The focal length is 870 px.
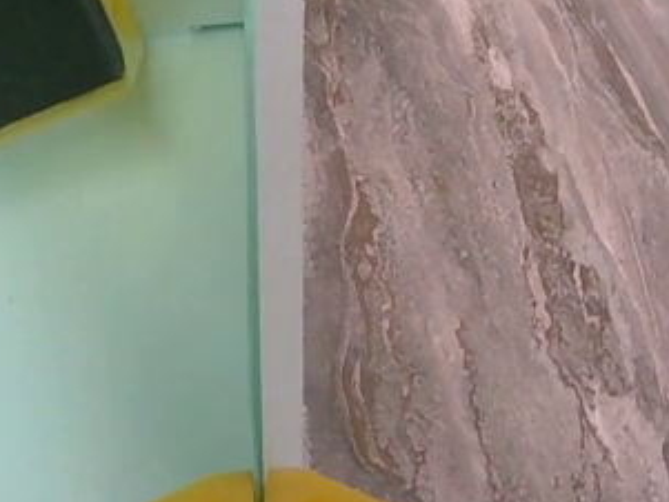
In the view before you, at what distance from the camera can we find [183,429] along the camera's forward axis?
0.14 m

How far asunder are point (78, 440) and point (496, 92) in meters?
0.23

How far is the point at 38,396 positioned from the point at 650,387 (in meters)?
0.27

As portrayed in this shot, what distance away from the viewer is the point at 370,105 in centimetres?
28.1

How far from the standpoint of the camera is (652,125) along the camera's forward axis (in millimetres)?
399

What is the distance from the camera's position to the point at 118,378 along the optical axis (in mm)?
142

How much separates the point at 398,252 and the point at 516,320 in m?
0.06

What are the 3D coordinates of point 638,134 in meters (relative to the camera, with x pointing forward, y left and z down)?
(0.388, -0.131, -0.051)

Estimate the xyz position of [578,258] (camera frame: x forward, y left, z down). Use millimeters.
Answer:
(338, -91, 2)

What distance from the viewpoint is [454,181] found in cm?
30.0

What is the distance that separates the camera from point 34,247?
0.487ft

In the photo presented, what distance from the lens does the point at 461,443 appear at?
275 mm

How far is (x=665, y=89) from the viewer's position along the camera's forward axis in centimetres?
41.5

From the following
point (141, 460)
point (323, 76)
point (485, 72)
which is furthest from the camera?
point (485, 72)

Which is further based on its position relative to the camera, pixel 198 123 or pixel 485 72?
pixel 485 72

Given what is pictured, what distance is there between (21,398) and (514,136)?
0.752ft

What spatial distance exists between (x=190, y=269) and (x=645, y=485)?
9.74 inches

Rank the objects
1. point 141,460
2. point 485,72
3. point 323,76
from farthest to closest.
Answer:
1. point 485,72
2. point 323,76
3. point 141,460

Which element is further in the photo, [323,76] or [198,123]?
[323,76]

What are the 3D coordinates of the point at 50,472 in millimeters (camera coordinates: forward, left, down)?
(142, 47, 36)

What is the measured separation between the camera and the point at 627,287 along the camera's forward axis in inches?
13.98

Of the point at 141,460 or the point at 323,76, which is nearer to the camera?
the point at 141,460

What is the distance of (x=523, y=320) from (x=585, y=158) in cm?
8.6
